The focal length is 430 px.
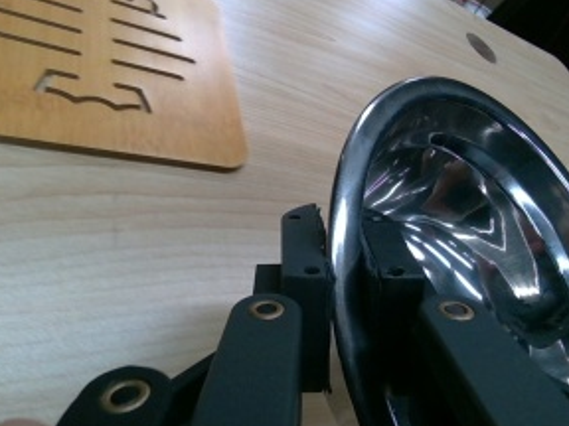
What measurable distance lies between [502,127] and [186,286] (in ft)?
0.477

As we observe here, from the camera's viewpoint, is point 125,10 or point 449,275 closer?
point 449,275

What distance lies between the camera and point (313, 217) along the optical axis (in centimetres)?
10.7

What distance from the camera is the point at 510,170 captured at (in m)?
0.184

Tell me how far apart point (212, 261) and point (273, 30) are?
0.185m

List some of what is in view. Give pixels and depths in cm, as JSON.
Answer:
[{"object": "counter", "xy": [26, 267], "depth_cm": 14.4}, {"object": "shiny round stainless-steel bowl", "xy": [481, 229], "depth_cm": 18.4}]

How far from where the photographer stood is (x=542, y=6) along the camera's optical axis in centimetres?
134.2

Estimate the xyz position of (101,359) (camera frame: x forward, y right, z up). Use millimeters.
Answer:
(140, -59, -48)

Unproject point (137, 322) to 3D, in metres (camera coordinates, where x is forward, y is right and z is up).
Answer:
(0.151, -0.052, -0.039)

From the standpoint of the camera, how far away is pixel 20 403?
0.124 metres

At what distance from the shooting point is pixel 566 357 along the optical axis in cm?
16.5

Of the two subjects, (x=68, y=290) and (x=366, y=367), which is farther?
(x=68, y=290)

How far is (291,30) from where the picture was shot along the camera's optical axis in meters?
0.305

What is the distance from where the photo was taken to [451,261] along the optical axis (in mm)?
174

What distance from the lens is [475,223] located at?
18.4 cm

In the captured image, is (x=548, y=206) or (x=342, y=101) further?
(x=342, y=101)

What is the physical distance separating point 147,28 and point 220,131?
0.071 m

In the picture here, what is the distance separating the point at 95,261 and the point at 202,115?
9.2 centimetres
